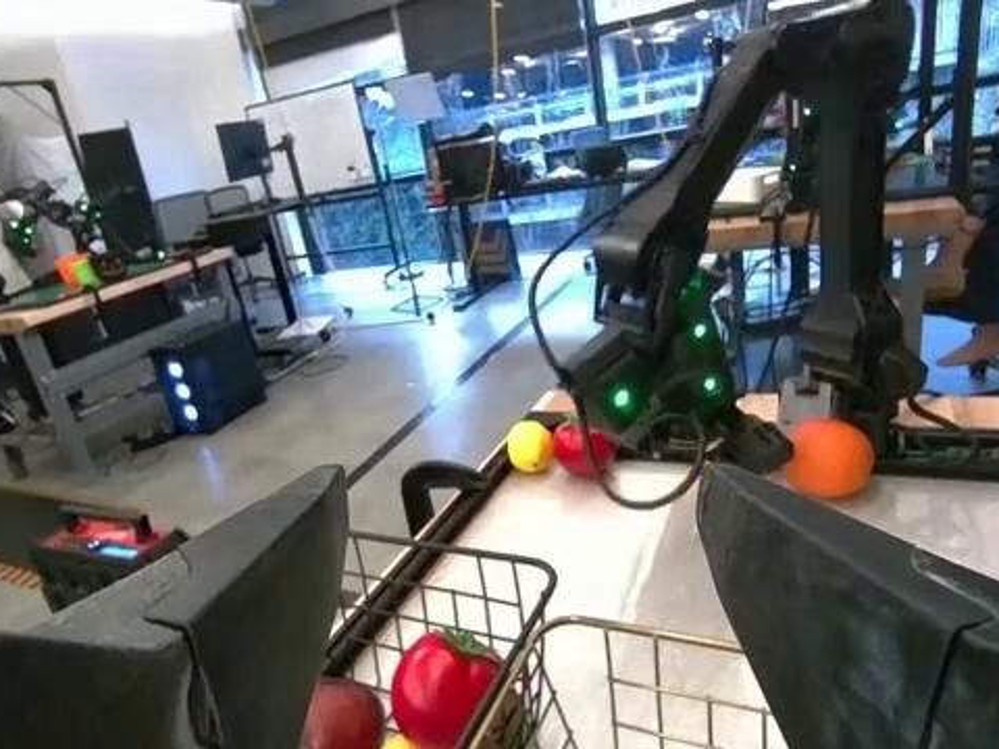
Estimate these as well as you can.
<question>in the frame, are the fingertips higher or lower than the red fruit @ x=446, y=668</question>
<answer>higher</answer>
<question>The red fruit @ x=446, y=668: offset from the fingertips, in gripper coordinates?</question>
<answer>left by 1.9 cm, down by 23.2 cm, forward by 21.0 cm</answer>
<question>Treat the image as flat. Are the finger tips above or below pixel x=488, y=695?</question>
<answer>above</answer>
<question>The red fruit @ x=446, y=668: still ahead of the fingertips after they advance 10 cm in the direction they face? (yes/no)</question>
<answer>yes</answer>
